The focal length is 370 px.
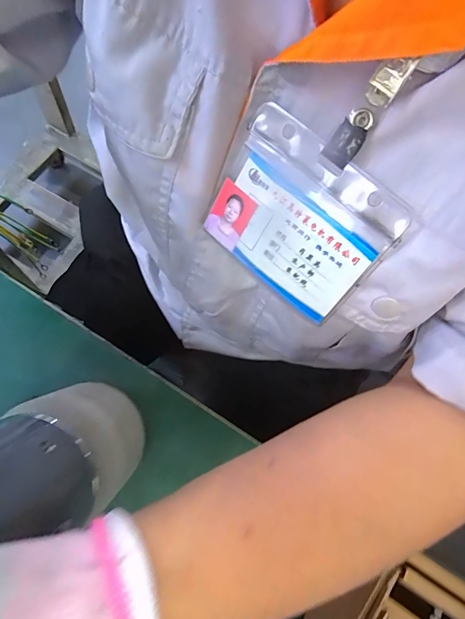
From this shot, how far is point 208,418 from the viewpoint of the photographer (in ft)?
1.077

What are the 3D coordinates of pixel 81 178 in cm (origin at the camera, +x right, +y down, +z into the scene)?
(-51.0, -44.5, 125.5)

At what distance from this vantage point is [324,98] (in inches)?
7.06

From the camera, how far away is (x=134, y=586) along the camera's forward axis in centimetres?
11.1

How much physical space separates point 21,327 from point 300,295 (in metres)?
0.259

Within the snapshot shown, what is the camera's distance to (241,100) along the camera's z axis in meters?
0.191

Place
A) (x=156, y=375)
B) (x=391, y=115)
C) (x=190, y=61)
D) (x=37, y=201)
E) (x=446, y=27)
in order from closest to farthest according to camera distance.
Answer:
1. (x=446, y=27)
2. (x=391, y=115)
3. (x=190, y=61)
4. (x=156, y=375)
5. (x=37, y=201)

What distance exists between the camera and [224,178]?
0.213 m

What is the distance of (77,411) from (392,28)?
262 millimetres

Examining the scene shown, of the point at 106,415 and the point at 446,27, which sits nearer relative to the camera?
the point at 446,27

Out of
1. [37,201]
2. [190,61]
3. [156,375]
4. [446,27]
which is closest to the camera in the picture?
[446,27]

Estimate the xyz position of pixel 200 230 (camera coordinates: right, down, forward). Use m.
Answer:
(-0.020, -0.050, 0.236)

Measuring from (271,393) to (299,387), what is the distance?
0.133 feet

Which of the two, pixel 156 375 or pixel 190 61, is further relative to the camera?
pixel 156 375

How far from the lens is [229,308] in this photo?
11.51 inches

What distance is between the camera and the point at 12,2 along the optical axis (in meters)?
0.200

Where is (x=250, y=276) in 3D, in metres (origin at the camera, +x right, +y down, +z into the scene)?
(0.013, -0.023, 0.258)

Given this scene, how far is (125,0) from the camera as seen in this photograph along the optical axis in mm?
168

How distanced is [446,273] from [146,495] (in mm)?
263

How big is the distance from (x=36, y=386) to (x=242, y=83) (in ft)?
0.919

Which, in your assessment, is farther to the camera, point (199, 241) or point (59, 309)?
point (59, 309)

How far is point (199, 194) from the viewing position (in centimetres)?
21.8

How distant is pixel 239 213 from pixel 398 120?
0.296 feet
